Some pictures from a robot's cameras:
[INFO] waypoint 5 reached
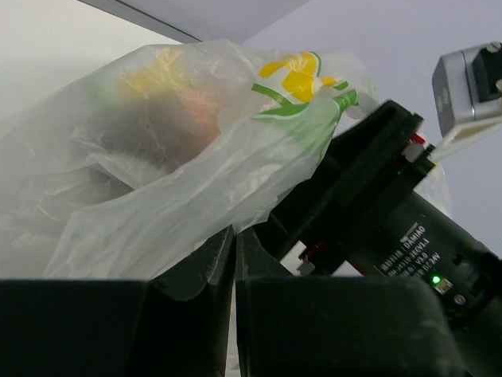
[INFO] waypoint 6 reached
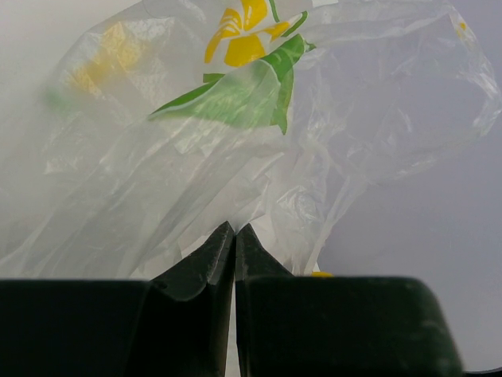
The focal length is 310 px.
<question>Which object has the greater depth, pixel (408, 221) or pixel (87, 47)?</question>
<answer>Pixel (408, 221)</answer>
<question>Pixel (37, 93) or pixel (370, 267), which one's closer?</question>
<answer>Pixel (37, 93)</answer>
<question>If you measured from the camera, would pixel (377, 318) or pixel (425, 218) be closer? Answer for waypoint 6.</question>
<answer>Pixel (377, 318)</answer>
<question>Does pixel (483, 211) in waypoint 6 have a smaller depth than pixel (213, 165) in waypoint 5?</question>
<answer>No</answer>
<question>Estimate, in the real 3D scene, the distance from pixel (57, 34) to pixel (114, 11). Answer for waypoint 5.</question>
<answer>~10.9 cm</answer>
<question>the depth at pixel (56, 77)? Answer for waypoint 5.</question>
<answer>~25.2 cm</answer>
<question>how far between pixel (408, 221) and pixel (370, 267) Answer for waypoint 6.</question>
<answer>~11.5 cm</answer>
